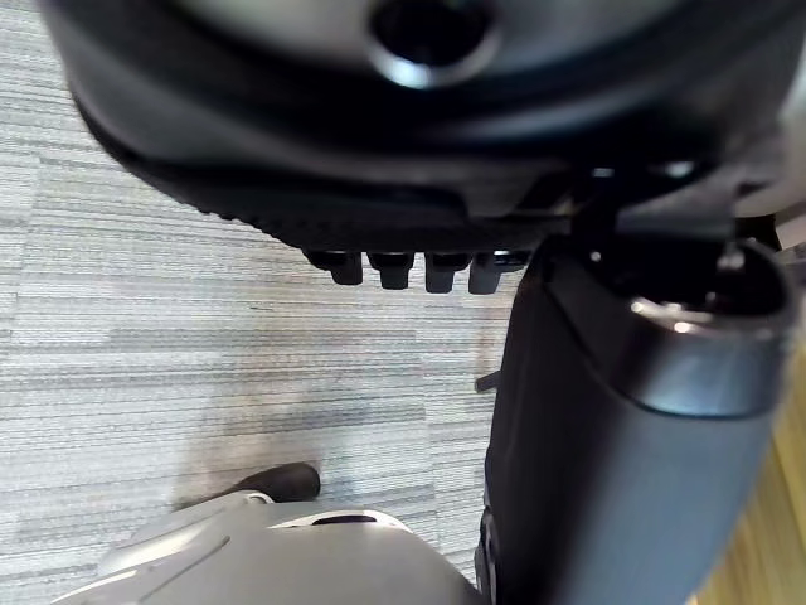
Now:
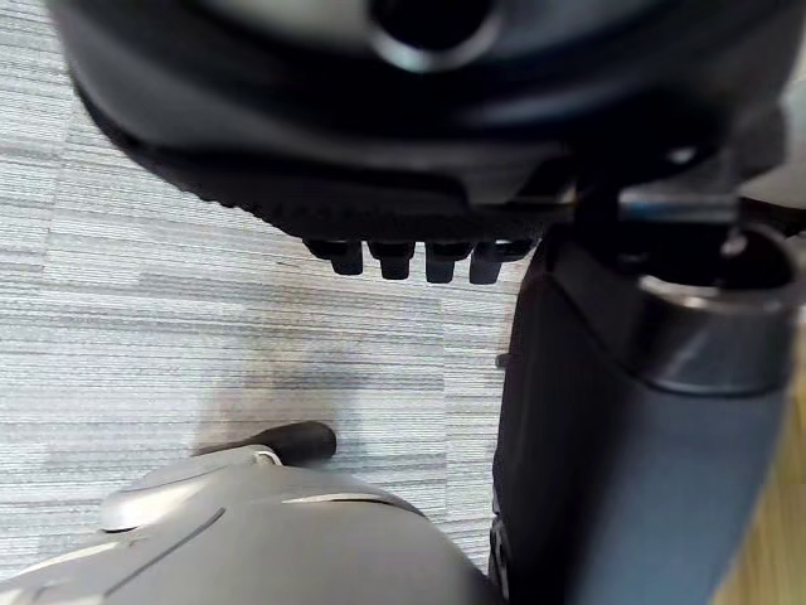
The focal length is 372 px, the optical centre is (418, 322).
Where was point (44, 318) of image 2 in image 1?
[13, 382]
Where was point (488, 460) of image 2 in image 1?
[476, 487]
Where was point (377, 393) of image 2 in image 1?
[359, 429]
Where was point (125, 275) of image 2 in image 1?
[95, 333]
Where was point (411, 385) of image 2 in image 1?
[392, 417]
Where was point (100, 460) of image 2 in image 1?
[74, 525]
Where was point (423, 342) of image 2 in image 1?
[402, 373]
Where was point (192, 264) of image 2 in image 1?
[164, 316]
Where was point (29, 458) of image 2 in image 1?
[1, 528]
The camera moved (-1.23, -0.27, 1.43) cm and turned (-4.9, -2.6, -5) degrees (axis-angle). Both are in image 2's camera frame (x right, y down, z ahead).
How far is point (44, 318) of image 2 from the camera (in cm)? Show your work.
Same point in image 1: (13, 382)
Lens distortion: small
Corrected for the turn = (13, 382) rotated by (4.9, 2.6, 5) degrees = (48, 315)
Parallax in x = 48 - 44 = 4 px, too small to triangulate
Estimated depth ≈ 45.1 cm
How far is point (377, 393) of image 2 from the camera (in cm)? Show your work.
Same point in image 1: (359, 429)
Lens distortion: small
Corrected for the turn = (359, 429) rotated by (4.9, 2.6, 5) degrees = (370, 390)
Parallax in x = 370 - 377 = -7 px, too small to triangulate
Estimated depth ≈ 56.1 cm
